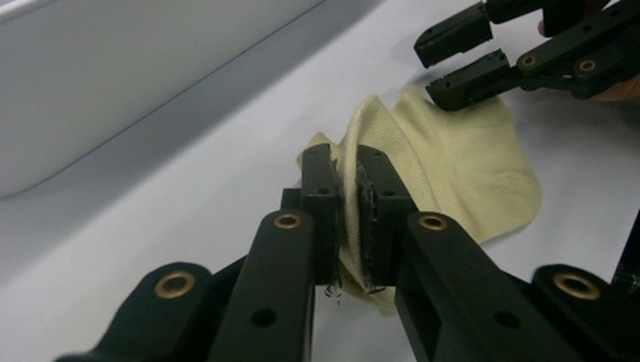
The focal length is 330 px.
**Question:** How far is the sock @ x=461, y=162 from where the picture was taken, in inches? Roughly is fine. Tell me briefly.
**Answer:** The sock @ x=461, y=162 sits 7 in from the camera.

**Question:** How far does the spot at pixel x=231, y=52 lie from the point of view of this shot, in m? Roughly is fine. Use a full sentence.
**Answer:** In camera coordinates, the spot at pixel x=231, y=52 has a depth of 0.19 m.

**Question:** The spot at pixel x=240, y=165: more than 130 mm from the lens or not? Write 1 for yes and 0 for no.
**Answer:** 1

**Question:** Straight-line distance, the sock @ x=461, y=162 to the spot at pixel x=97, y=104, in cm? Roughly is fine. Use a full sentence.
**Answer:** The actual distance between the sock @ x=461, y=162 and the spot at pixel x=97, y=104 is close to 18 cm.

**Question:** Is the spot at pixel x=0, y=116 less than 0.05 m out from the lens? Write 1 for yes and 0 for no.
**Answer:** 0

